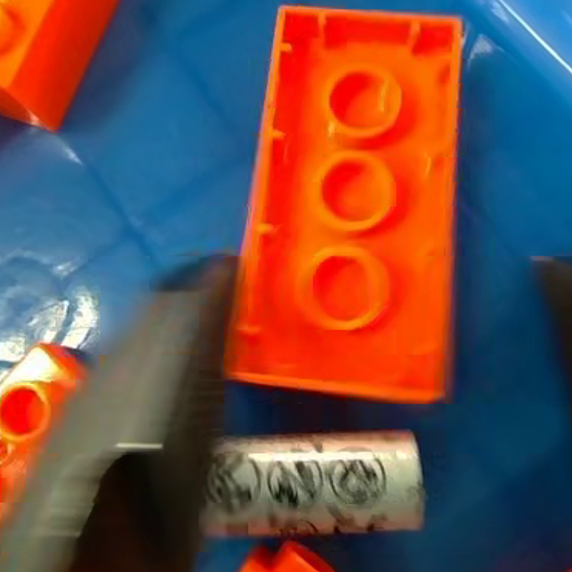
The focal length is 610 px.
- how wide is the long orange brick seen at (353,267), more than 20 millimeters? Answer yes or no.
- yes
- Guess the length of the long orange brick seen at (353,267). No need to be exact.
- 64 millimeters
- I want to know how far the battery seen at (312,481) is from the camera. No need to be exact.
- 89 millimeters
